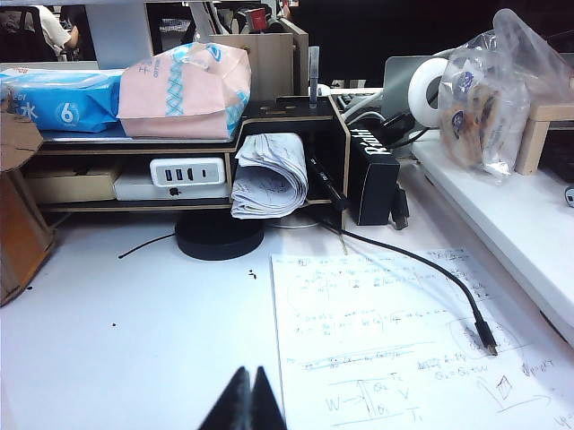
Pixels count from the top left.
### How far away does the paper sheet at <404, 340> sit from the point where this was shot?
328 millimetres

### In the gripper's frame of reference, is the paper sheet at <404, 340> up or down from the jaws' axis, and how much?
down 176 millimetres

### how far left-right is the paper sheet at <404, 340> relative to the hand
right 95 millimetres

